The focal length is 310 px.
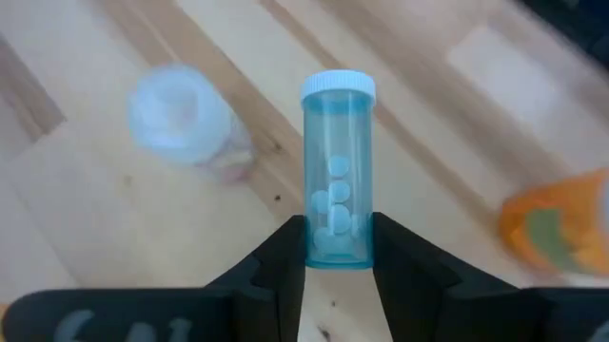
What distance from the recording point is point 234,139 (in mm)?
128

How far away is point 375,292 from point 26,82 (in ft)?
0.74

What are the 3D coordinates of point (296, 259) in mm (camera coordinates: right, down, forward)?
(-3, 22, 78)

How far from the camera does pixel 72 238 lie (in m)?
0.16

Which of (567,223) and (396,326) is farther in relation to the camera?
(567,223)

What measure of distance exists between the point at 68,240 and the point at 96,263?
0.02 m

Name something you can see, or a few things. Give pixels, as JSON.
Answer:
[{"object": "bluish-clear bottle", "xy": [337, 190]}]

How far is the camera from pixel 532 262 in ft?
0.45

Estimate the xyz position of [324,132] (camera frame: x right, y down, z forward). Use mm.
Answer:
(5, -13, 99)

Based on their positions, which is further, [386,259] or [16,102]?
[16,102]

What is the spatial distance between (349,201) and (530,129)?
123 millimetres

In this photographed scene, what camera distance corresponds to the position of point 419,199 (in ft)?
0.50

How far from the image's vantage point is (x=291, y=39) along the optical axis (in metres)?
0.17

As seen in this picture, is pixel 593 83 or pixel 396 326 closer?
pixel 396 326

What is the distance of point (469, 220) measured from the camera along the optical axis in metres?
0.15

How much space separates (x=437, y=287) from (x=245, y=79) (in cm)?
14.7

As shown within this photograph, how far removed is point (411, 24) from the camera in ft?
0.57

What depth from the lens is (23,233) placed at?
0.16 meters
